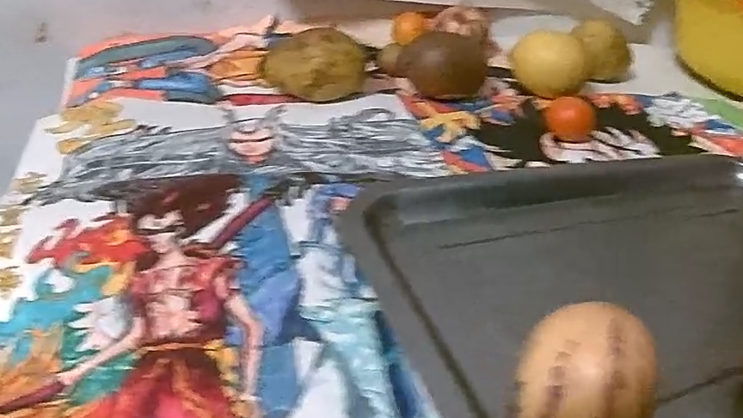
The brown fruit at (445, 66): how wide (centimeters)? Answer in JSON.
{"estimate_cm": 6.6}
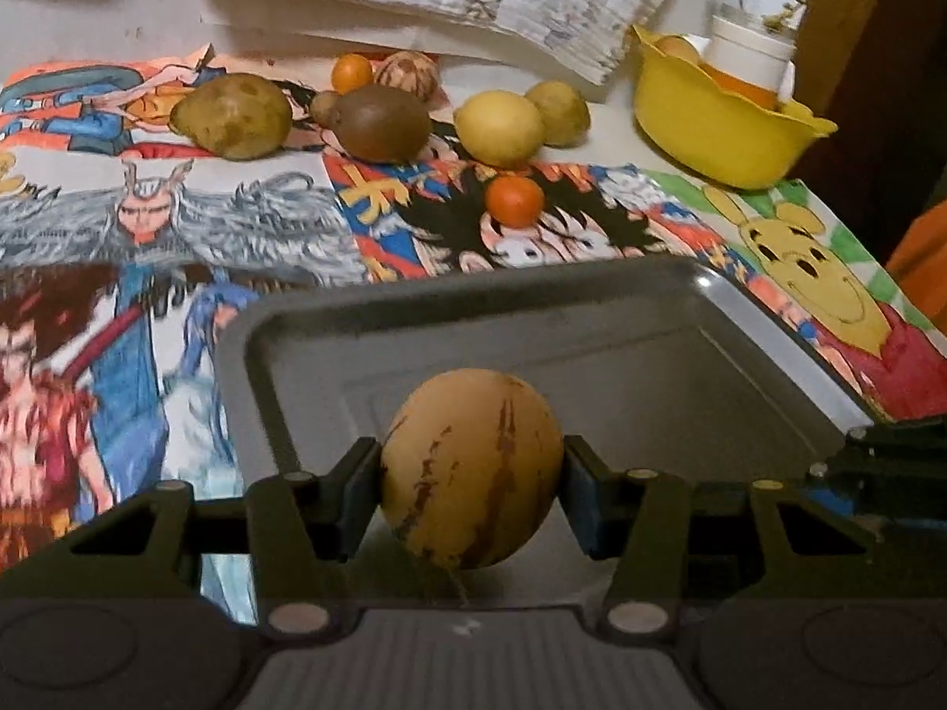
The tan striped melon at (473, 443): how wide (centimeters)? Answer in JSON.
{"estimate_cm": 4.4}
